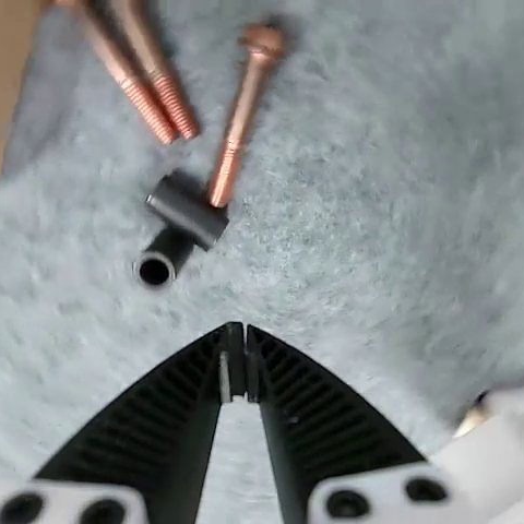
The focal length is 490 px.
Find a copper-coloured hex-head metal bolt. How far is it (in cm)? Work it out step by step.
Position in the image: (263, 43)
Endpoints: (229, 201), (266, 25)
Span in pixels = sqrt((266 - 229)**2 + (201 - 25)**2) = 180 px
Actual span ~ 7.1 cm
Depth = focal length * actual span / span in pixels = 490 * 7.1 / 180 = 19.3 cm
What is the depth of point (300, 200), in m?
0.214
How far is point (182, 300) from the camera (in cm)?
23.0
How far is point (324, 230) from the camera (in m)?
0.217
